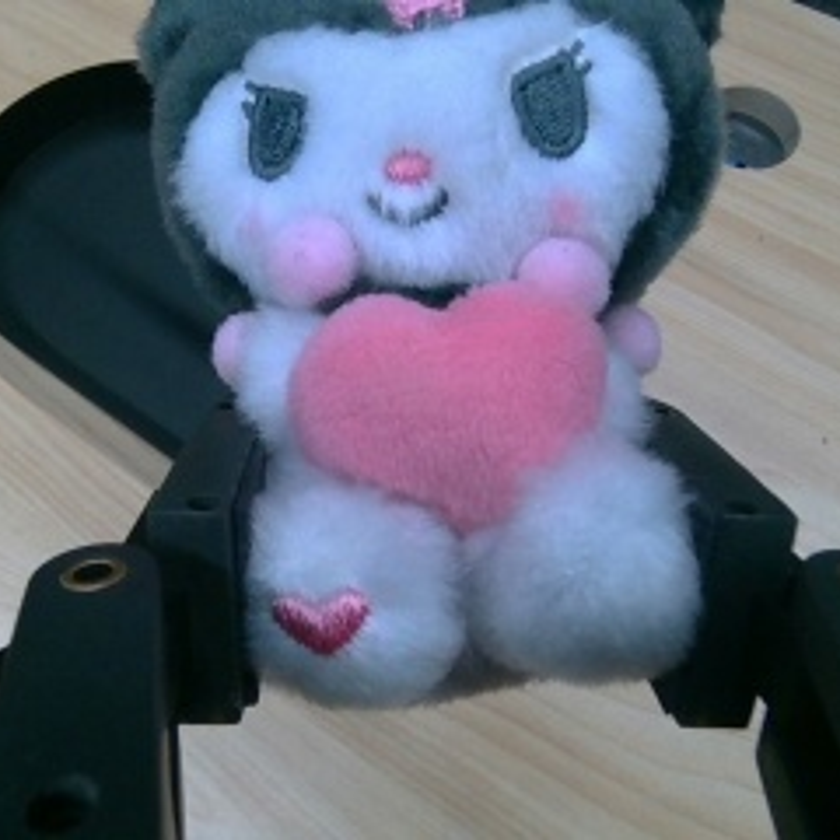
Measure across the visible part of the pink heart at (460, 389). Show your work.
True span ≈ 2.8 cm
Opposite edges: (322, 326), (571, 440)
Span in pixels = √((571 - 322)² + (440 - 326)²) = 274 px
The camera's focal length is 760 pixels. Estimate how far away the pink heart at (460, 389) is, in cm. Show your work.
Distance from the camera = focal length · true span / span in pixels = 760 · 2.8 / 274 = 7.8 cm
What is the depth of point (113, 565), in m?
0.072
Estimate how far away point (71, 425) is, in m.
0.328
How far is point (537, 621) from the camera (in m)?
0.073
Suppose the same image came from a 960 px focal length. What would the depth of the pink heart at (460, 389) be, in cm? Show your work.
Distance from the camera = focal length · true span / span in pixels = 960 · 2.8 / 274 = 9.8 cm
